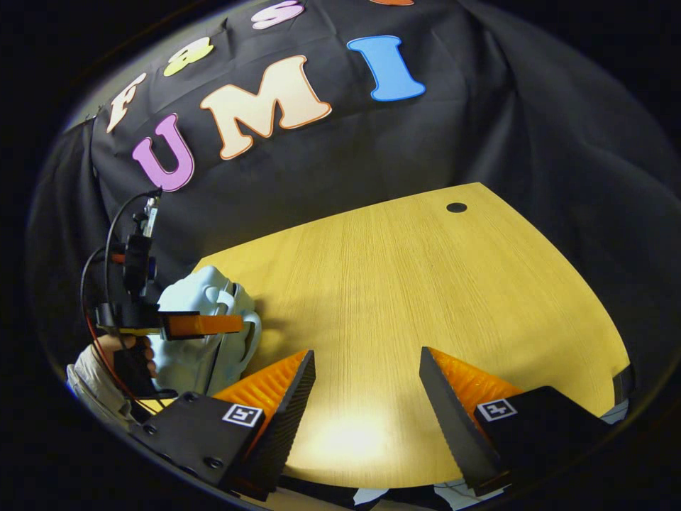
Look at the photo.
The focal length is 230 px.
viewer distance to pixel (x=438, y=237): 47.7 centimeters
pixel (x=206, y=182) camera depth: 71.1 centimeters
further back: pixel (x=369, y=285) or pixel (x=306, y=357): pixel (x=369, y=285)
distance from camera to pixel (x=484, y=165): 58.9 centimeters
